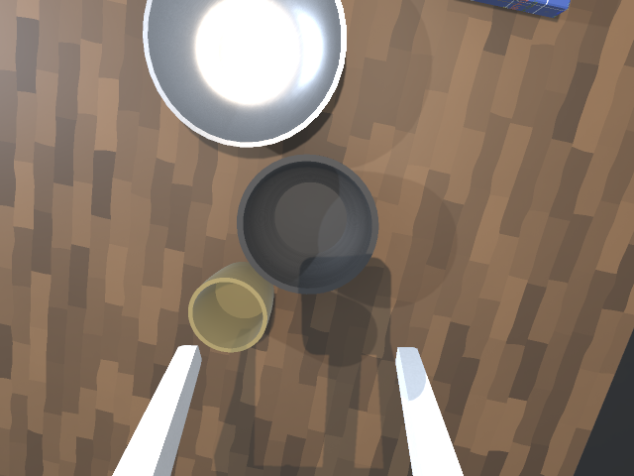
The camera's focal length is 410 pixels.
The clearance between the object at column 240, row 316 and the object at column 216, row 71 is 8.2cm.
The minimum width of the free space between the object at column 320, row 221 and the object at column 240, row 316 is 0.5cm.
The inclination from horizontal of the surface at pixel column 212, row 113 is 44 deg.
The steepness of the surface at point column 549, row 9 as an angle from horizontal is 88 deg.
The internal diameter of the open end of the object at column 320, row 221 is 8.3cm.
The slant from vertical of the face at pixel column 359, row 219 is 38 deg.
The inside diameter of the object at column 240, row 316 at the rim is 4.7cm.
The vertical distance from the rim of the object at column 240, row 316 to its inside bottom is 4.2cm.
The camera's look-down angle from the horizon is 76 deg.
